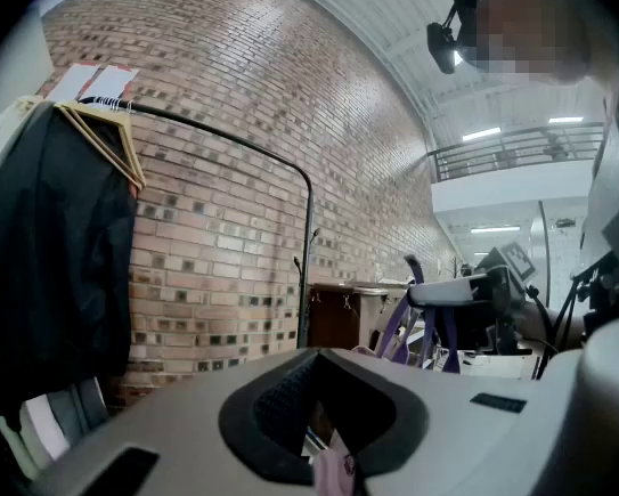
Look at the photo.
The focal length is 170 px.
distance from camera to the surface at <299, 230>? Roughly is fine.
0.98 m

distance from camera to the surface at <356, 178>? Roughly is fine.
1.37 m

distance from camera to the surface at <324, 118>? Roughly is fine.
1.19 m

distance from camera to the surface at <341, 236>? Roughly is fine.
1.20 m

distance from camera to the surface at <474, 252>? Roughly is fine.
4.04 m

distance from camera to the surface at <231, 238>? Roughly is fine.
0.75 m

